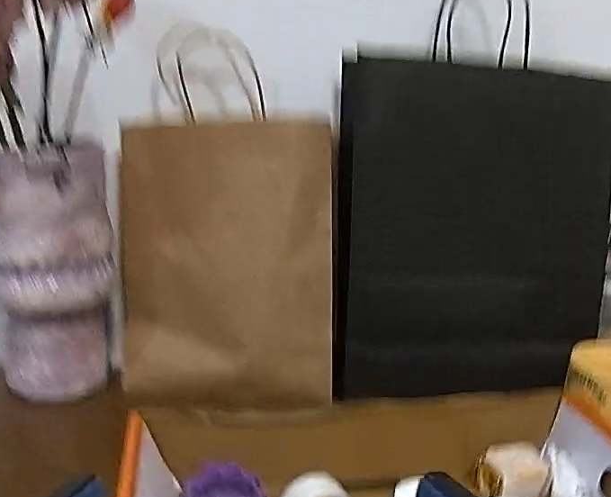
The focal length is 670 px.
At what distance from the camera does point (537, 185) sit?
23.21 inches

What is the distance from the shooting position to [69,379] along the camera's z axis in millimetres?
607

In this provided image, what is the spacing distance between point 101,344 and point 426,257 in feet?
1.06

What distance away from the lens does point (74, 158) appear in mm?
562

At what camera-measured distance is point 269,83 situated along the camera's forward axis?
2.186ft

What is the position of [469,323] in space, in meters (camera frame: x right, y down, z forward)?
(0.153, 0.068, 0.610)

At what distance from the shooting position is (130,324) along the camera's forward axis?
65.7cm

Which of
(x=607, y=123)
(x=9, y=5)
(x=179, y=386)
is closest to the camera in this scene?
(x=9, y=5)

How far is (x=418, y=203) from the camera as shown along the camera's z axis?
23.27 inches

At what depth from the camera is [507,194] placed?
0.59 metres

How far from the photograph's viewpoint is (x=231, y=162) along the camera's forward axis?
0.62 m

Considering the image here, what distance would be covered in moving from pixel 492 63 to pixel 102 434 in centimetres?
47.5

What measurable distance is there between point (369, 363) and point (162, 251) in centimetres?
22.4

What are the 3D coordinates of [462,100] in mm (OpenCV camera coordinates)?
(139, -132, 576)

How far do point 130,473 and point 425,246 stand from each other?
343 mm

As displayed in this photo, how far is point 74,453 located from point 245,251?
241mm

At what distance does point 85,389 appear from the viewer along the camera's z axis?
619mm

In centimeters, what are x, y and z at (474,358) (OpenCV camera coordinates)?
(16.1, 10.2, 61.6)

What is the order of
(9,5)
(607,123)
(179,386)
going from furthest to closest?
(179,386) → (607,123) → (9,5)

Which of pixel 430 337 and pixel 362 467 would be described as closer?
pixel 362 467

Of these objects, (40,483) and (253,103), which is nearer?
(40,483)

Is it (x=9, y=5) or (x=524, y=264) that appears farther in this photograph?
(x=524, y=264)

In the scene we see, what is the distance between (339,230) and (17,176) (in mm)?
292
